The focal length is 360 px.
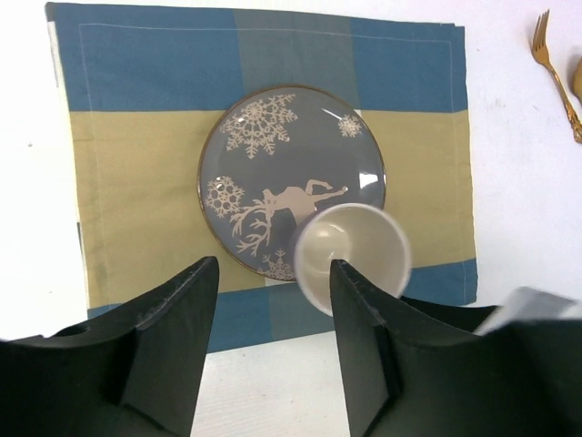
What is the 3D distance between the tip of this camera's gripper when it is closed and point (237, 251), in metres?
0.233

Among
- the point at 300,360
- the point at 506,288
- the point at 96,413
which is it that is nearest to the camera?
the point at 96,413

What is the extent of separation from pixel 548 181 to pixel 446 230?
0.191 m

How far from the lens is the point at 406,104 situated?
0.440 metres

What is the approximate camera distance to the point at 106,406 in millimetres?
63

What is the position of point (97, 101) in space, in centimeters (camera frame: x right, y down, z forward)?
(-18.8, -12.2, 35.0)

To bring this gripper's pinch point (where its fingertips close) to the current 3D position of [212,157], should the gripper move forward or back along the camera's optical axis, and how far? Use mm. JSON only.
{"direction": "forward", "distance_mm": 218}

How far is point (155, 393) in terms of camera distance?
0.267 ft

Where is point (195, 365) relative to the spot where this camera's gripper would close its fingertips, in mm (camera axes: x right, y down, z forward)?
(-25, 30, -32)

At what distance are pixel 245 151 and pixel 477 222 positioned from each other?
0.324m

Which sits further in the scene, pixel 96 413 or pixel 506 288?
pixel 506 288

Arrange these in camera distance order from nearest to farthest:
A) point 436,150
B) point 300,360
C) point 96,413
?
point 96,413
point 300,360
point 436,150

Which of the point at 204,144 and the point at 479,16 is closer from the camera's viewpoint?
the point at 204,144

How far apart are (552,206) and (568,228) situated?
0.150ft

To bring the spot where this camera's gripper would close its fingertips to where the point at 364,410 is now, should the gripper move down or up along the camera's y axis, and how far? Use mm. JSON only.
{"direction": "down", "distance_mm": 30}

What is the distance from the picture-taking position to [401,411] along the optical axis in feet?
0.217

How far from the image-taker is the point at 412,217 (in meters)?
0.446

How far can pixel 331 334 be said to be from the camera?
1.392 feet

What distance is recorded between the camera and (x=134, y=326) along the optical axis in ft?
0.250

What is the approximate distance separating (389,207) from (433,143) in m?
0.102

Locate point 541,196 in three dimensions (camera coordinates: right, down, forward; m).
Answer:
(0.365, -0.040, 0.504)

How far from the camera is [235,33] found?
1.257 ft

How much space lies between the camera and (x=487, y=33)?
47.1 cm

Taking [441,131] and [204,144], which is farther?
[441,131]

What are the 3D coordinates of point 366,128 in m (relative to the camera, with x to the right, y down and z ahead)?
(0.091, -0.109, 0.408)

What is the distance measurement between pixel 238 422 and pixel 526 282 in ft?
1.425

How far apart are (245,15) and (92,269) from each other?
314 mm
